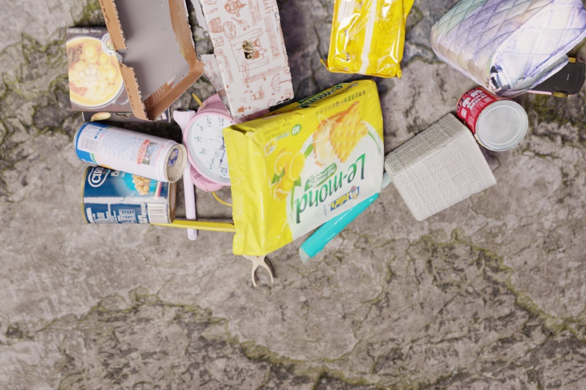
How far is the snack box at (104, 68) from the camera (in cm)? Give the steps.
Edge pixels: (103, 26), (103, 118)
Actual size ≈ 11.5 cm
Apparent size = 118 − 26 = 92 px
Focal length ≈ 600 px
Depth = focal length × actual size / apparent size = 600 × 11.5 / 92 = 75.0 cm
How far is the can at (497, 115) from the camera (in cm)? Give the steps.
Edge pixels: (457, 102), (524, 136)
Actual size ≈ 9.7 cm
Apparent size = √((524 − 457)² + (136 − 102)²) = 75 px
Depth = focal length × actual size / apparent size = 600 × 9.7 / 75 = 77.6 cm
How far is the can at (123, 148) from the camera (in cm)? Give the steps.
Edge pixels: (73, 138), (186, 166)
Actual size ≈ 14.4 cm
Apparent size = √((186 − 73)² + (166 − 138)²) = 116 px
Depth = focal length × actual size / apparent size = 600 × 14.4 / 116 = 74.5 cm
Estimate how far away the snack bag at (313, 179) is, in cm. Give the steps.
Edge pixels: (373, 81), (234, 253)
Actual size ≈ 26.9 cm
Apparent size = √((373 − 234)² + (253 − 81)²) = 221 px
Depth = focal length × actual size / apparent size = 600 × 26.9 / 221 = 73.0 cm
